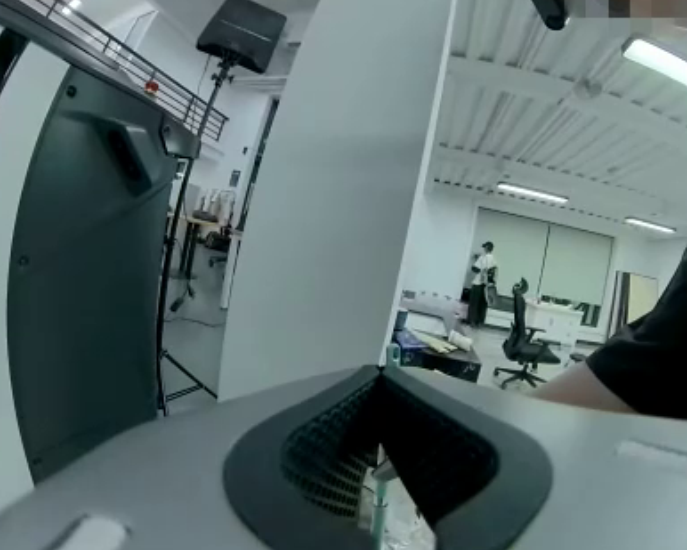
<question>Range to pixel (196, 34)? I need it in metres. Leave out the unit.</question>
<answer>4.27</answer>
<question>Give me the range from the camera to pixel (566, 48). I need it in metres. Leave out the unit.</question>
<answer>1.11</answer>
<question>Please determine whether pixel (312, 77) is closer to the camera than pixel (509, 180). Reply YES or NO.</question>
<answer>YES</answer>
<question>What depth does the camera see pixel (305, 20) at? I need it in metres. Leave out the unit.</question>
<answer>3.89</answer>
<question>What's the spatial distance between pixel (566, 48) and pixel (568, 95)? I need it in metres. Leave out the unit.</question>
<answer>0.36</answer>
